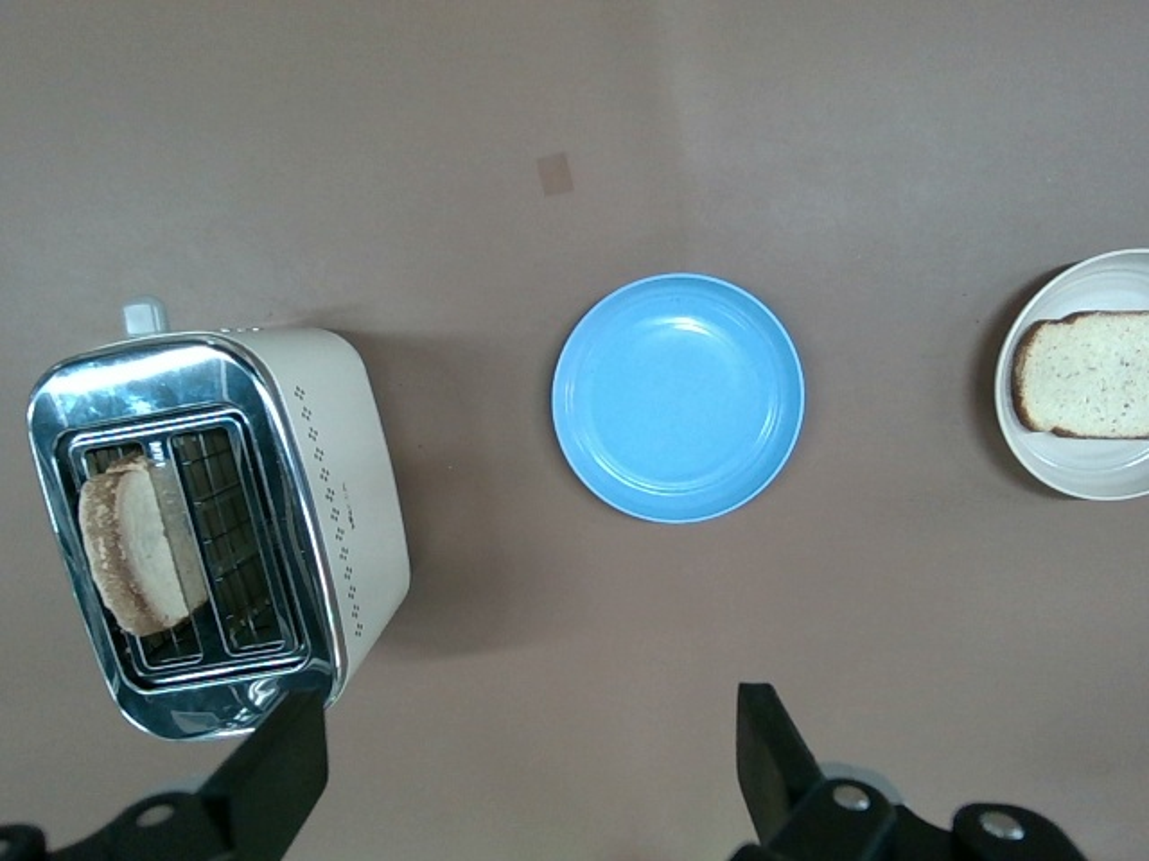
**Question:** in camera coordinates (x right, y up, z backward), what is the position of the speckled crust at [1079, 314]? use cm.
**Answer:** (39.9, 9.8, -54.9)

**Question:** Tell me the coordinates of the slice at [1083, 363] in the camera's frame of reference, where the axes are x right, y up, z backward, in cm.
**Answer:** (40.1, 6.0, -54.9)

